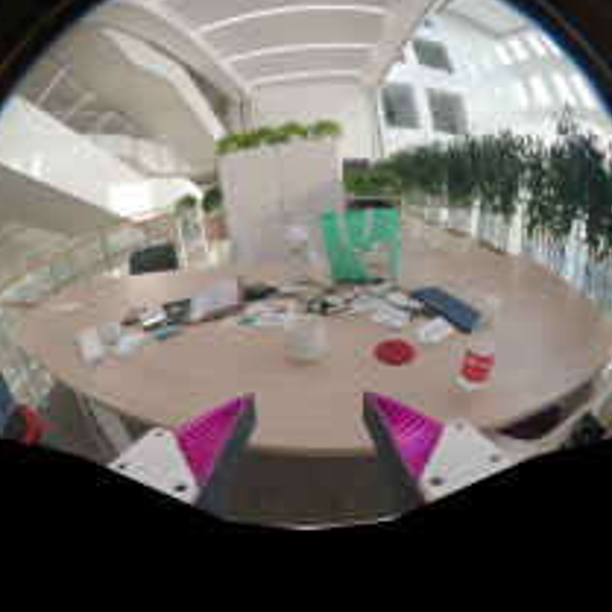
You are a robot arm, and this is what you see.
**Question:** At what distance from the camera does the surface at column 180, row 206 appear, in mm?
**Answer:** about 2989 mm

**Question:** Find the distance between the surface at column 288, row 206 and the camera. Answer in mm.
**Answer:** about 2862 mm

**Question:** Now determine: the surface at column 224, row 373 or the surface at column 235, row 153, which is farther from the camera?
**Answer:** the surface at column 235, row 153

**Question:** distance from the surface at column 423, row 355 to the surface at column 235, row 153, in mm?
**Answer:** about 3062 mm

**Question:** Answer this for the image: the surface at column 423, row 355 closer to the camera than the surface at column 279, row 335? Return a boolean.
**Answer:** true

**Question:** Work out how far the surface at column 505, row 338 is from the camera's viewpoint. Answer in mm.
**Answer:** about 497 mm

